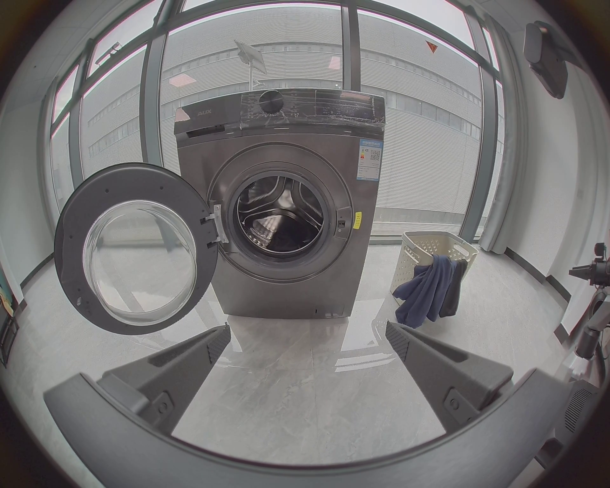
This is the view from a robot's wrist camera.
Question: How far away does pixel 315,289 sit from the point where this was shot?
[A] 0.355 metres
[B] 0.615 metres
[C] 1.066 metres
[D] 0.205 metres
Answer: B

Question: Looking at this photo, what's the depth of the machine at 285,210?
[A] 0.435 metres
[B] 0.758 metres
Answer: B

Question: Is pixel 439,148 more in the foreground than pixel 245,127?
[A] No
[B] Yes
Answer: A

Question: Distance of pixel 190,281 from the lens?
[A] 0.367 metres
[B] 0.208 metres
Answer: A

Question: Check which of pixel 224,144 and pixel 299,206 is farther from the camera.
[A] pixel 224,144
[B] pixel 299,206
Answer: B

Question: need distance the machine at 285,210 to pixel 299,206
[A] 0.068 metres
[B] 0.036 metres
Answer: A

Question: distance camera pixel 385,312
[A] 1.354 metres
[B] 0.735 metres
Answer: B

